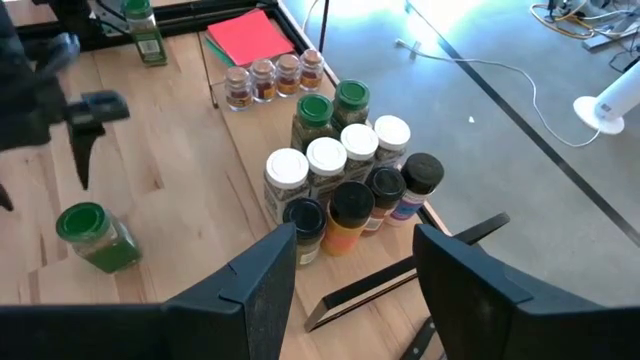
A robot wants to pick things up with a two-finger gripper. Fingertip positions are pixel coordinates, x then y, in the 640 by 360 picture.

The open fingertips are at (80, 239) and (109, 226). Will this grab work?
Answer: No

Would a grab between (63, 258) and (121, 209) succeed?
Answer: Yes

